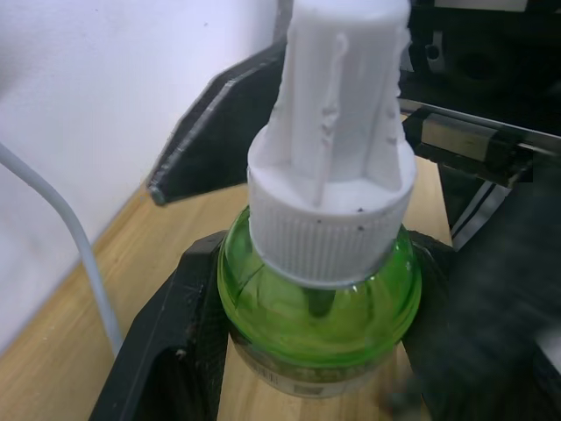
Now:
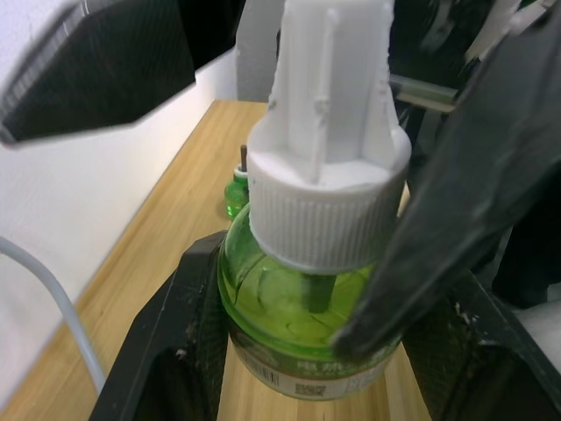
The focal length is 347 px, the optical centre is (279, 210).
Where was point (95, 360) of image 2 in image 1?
[107, 307]
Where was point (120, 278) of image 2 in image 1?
[139, 227]
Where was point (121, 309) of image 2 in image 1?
[137, 259]
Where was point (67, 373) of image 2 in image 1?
[78, 313]
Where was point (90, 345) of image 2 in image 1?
[104, 290]
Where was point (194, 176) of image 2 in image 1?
hidden
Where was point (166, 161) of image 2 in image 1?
hidden
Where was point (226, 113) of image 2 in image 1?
hidden
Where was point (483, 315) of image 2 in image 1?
on the gripper
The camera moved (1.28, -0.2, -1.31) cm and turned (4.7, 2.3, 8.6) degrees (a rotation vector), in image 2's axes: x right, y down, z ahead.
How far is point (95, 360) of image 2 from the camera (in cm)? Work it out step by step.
Same point in image 1: (107, 307)
Lens distortion: small
Corrected for the turn = (107, 307) rotated by (-4.7, -2.3, -8.6) degrees = (103, 368)
Parallax in x = 103 - 95 = 8 px, too small to triangulate
Depth by eye: about 23.5 cm
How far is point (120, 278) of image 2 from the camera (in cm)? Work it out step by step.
Same point in image 1: (139, 227)
Lens distortion: small
Corrected for the turn = (139, 227) rotated by (-4.7, -2.3, -8.6) degrees = (127, 279)
Parallax in x = 127 - 120 = 7 px, too small to triangulate
Depth by eye: about 29.8 cm
